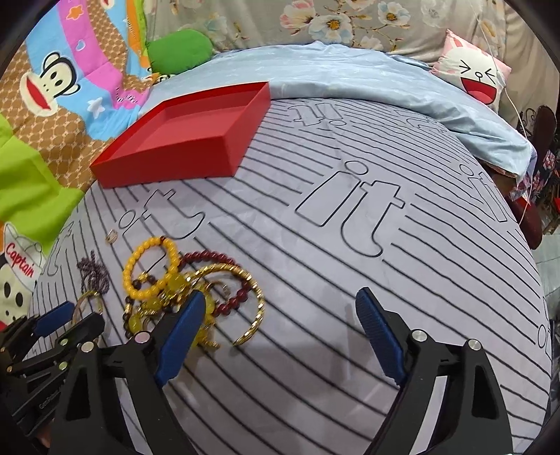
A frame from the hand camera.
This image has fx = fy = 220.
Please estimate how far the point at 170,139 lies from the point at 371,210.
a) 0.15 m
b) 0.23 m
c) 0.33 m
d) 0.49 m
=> c)
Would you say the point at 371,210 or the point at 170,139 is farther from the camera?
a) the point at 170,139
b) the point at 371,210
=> a)
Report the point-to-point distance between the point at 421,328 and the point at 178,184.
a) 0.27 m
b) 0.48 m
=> a)
